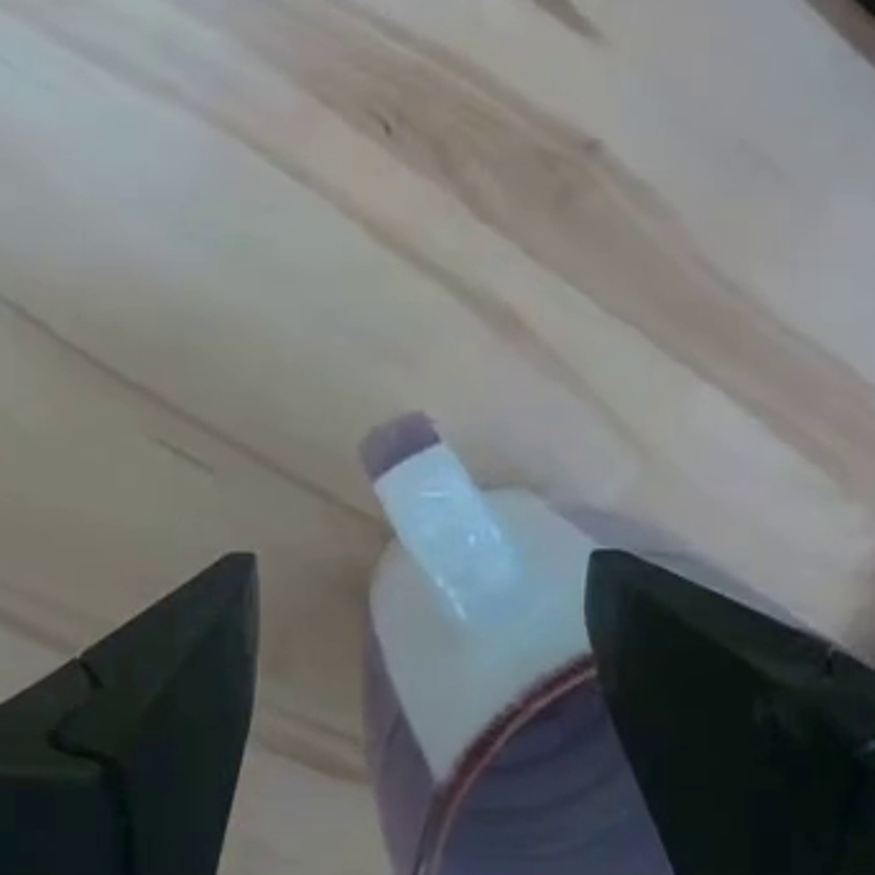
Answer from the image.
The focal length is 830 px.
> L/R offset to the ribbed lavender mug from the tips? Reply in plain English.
1.5 cm right to line up with the ribbed lavender mug.
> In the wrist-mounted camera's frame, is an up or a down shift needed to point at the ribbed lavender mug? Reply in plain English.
Move down in the image.
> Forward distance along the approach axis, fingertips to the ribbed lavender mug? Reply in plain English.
It's 0.8 cm.
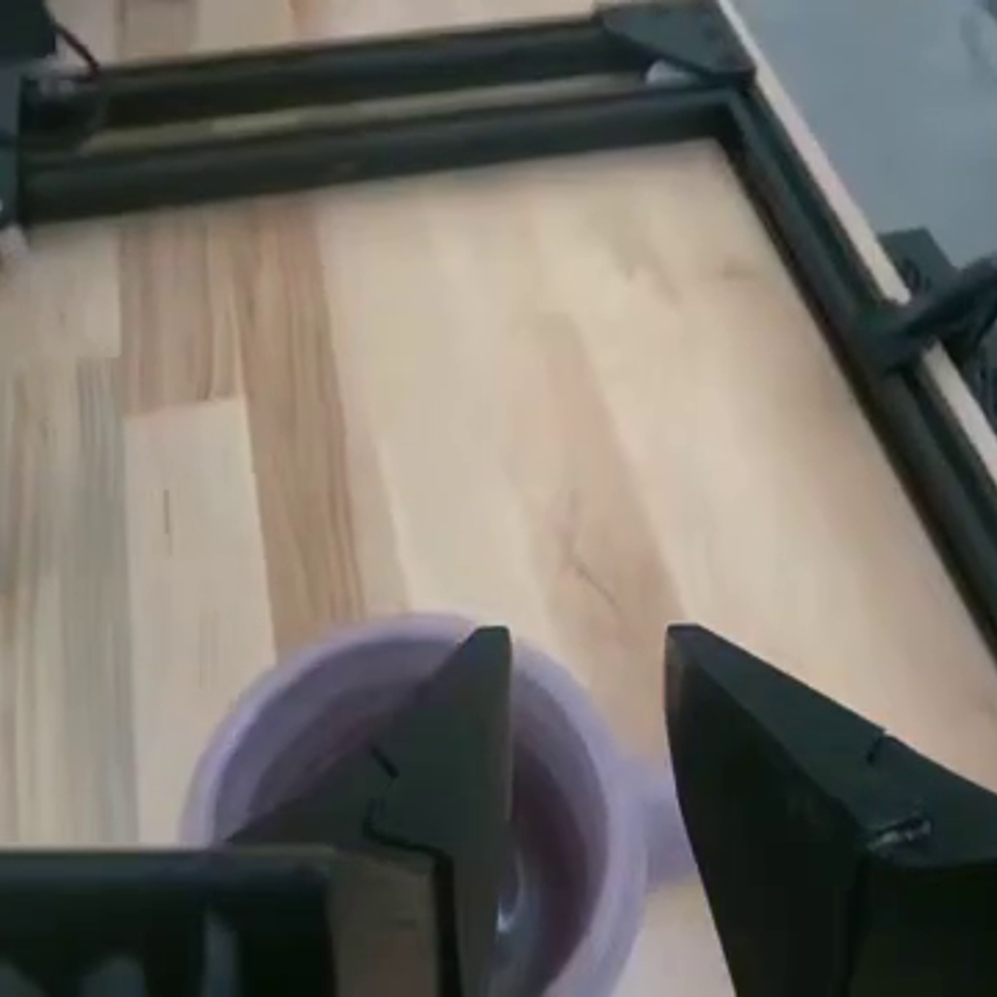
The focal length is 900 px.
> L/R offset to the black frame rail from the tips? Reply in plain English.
6.5 cm right to line up with the black frame rail.
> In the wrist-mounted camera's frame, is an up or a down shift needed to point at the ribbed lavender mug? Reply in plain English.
Move down in the image.
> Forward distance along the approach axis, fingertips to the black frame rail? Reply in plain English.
It's 38.0 cm.
